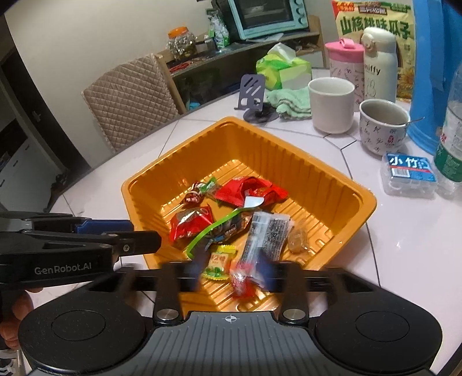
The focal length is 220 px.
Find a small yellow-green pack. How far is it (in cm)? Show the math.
Location: (216, 262)
Endpoints: (214, 280), (225, 244)
Span in pixels = sqrt((225 - 214)^2 + (280 - 244)^2) = 38 px
Real span: about 4.4 cm
Depth = focal length * real span / span in pixels = 220 * 4.4 / 38 = 25.5 cm
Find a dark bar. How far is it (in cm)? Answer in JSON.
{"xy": [266, 234], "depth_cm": 23.4}
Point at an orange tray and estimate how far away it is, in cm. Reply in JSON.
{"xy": [326, 179], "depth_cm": 21.6}
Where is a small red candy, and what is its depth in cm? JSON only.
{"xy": [241, 279], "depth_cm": 20.9}
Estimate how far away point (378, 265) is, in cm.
19.3
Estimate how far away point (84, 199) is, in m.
0.460
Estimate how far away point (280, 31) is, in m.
0.901
